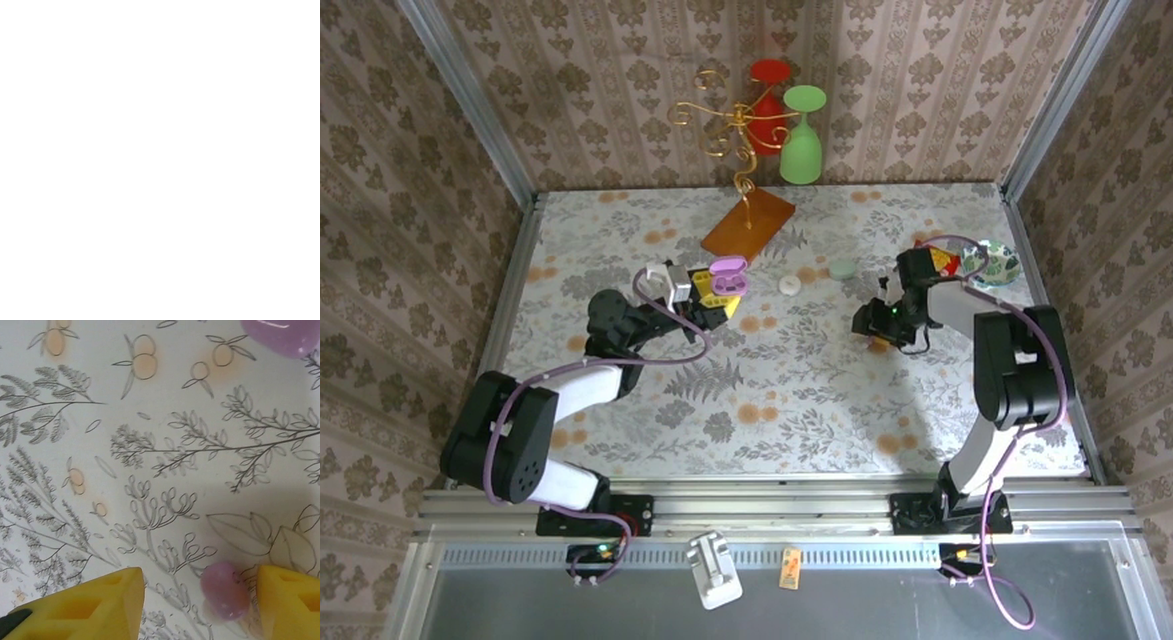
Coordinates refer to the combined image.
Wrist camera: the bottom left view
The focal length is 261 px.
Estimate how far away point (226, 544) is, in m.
0.100
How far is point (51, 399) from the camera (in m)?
0.121
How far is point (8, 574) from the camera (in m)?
0.193
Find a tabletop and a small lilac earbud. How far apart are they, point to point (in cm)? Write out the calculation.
Tabletop: at (183, 420), depth ≈ 9.4 cm
Small lilac earbud: at (225, 590), depth ≈ 9.8 cm
Difference in the image plane ≈ 6.5 cm
Depth difference = 9.8 - 9.4 = 0.4 cm
Distance = sqrt(difference in the image plane^2 + depth difference^2) = sqrt(6.5^2 + 0.4^2) = 6.5 cm
